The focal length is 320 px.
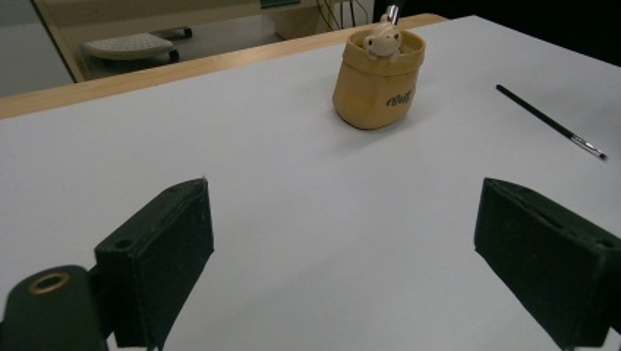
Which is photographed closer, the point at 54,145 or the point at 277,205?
the point at 277,205

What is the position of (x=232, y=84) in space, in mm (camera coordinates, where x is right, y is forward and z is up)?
(-96, 386, 111)

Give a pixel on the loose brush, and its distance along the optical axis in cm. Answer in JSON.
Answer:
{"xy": [549, 123], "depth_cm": 34.6}

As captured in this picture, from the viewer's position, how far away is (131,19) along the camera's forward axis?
4.008ft

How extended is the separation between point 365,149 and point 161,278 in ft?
0.830

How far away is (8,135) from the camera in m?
0.300

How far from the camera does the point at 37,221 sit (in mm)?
229

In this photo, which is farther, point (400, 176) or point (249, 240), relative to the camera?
point (400, 176)

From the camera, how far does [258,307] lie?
0.190 meters

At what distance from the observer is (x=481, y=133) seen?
0.331 metres

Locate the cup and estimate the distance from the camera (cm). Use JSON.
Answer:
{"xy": [378, 81], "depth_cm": 29.0}

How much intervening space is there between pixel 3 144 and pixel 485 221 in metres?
0.390

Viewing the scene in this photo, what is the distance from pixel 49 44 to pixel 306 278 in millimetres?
1376

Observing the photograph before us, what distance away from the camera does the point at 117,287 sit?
6.2cm

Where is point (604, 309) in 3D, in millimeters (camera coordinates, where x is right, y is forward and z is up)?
(57, 62, -26)

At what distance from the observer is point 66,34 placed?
1.133 m

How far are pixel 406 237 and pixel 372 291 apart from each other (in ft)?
0.171

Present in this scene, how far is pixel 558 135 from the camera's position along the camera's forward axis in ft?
1.096

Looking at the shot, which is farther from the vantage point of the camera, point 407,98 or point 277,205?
point 407,98
